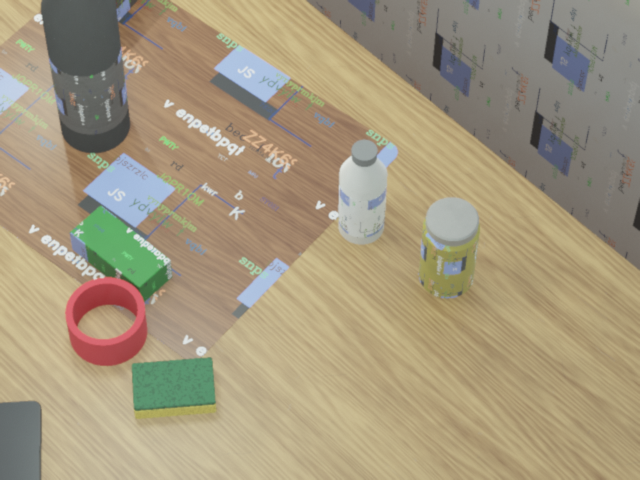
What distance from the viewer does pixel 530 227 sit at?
2401 mm

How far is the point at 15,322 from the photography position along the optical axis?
2320 mm

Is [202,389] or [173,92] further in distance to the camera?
[173,92]

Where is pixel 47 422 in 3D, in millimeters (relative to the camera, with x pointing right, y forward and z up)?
(-313, 2247, -209)

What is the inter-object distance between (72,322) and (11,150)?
302 millimetres

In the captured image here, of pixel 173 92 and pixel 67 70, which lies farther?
pixel 173 92

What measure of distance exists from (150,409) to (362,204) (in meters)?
0.348

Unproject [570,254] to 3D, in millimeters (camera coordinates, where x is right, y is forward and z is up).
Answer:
(304, 2379, -18)

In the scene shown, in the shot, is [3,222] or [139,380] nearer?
[139,380]

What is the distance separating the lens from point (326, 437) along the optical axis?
2.239 metres

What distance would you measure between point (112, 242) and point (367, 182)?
315mm

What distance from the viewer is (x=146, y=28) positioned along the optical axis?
257.0cm

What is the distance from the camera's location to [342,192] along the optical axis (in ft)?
7.605

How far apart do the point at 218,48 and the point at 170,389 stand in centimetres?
52.4

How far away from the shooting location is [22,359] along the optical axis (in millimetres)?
2293

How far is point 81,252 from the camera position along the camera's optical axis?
2.361 m

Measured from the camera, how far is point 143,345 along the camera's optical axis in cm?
230.3

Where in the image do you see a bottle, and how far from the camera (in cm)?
(362, 194), 229.7 cm
